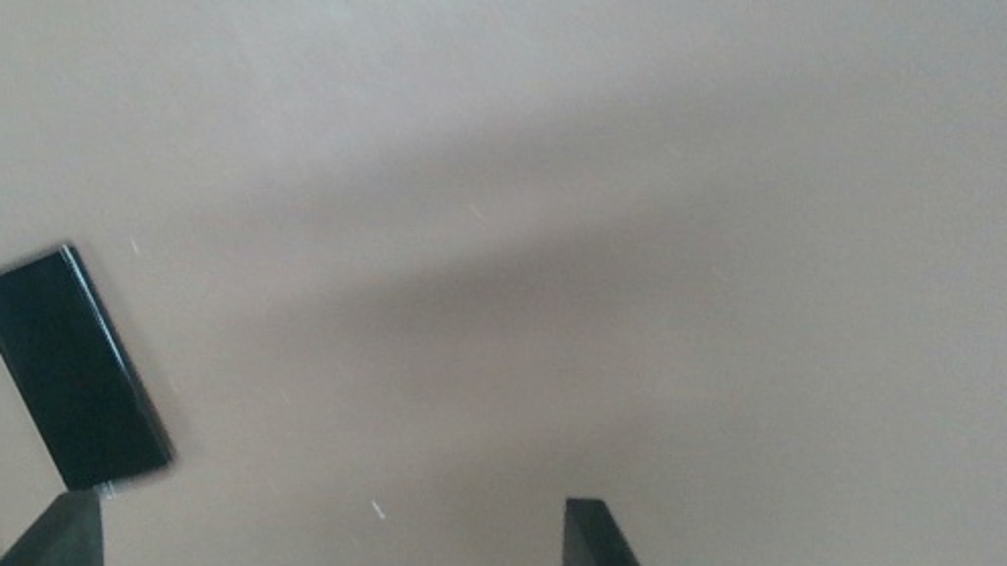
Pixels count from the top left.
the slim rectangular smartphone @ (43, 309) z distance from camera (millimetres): 487
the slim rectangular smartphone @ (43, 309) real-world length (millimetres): 154
